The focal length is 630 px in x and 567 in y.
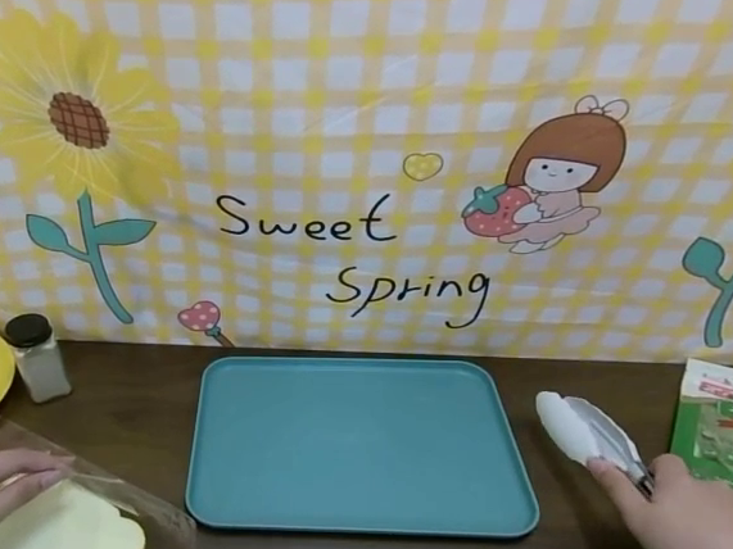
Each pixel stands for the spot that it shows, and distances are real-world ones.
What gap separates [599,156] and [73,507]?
540 millimetres

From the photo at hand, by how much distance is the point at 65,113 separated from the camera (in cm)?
50.6

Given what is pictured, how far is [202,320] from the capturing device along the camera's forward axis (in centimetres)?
68.3

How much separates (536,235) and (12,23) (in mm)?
485

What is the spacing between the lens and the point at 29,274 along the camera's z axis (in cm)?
60.5

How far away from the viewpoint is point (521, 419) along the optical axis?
653 mm

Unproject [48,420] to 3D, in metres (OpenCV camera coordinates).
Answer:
(-0.330, 0.169, 0.594)

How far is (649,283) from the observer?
682mm

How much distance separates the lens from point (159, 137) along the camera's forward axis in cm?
50.6

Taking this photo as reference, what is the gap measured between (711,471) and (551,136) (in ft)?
1.20

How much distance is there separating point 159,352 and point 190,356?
0.04 m

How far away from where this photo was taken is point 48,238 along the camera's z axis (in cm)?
59.2

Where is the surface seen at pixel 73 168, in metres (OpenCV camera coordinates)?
(-0.270, -0.111, 0.550)

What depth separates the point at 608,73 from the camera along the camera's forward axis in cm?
52.3

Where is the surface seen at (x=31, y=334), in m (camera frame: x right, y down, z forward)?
(-0.327, 0.064, 0.563)

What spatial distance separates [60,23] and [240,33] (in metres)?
0.14

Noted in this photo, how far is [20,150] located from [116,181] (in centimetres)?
9.2

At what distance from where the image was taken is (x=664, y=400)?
71.1cm
